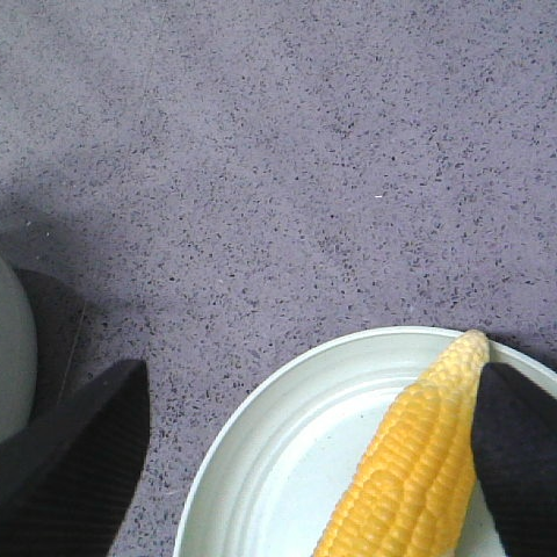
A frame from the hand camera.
Would you say my fingertips are to the left of the white plate at <274, 475>? True or false?
Answer: False.
Direction to move the corn at <403, 505> so it's aligned with the gripper (right/left, image frame)?
Answer: Left.
